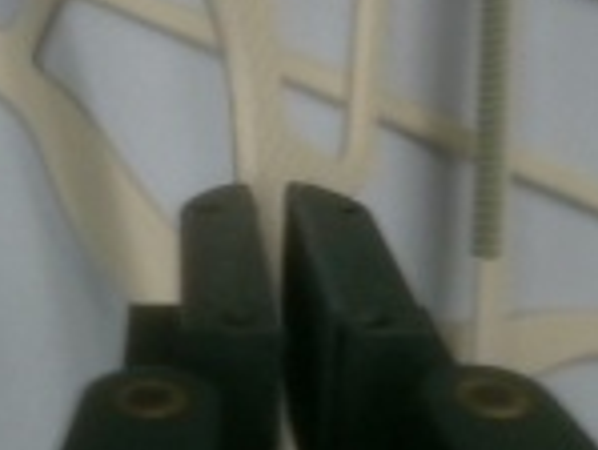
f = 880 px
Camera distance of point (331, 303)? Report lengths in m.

0.081 m

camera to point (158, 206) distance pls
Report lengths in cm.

19.1 cm

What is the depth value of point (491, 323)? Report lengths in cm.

20.0 cm

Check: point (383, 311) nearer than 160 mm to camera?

Yes

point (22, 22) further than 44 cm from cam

No

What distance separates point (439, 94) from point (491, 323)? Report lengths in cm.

5.3 cm

